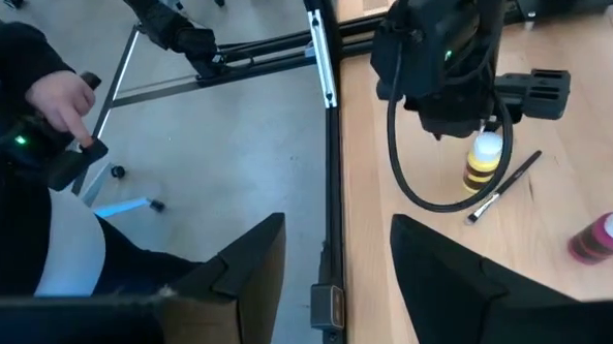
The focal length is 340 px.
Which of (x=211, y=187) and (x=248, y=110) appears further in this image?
(x=248, y=110)

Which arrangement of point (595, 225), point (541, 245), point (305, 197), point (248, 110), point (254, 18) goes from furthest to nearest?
point (254, 18), point (248, 110), point (305, 197), point (541, 245), point (595, 225)

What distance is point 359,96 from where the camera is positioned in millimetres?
558

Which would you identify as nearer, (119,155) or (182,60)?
(119,155)

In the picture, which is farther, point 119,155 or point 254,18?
point 254,18

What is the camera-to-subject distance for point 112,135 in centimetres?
202.7

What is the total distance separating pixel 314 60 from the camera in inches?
24.00

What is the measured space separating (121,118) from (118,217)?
0.71 metres

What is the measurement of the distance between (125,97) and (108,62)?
0.49 meters

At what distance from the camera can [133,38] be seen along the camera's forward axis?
2476mm

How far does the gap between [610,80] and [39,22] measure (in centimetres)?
409.3

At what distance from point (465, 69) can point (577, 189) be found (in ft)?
0.79

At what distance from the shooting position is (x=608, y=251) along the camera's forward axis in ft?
1.03

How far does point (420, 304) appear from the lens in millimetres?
84

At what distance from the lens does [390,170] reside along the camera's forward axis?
1.572 ft

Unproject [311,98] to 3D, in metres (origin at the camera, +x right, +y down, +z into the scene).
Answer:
(0.026, -0.371, 1.696)

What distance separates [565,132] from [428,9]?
33.2 cm

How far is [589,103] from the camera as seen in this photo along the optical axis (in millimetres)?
435

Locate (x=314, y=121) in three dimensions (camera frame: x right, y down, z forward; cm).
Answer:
(4.0, -24.5, 162.1)

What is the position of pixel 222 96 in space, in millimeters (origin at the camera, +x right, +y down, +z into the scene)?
(-472, -426, 1897)

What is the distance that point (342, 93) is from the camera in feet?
1.88

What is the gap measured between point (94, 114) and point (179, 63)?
0.65 m

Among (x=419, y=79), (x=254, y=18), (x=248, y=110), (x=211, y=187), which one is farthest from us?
(x=254, y=18)
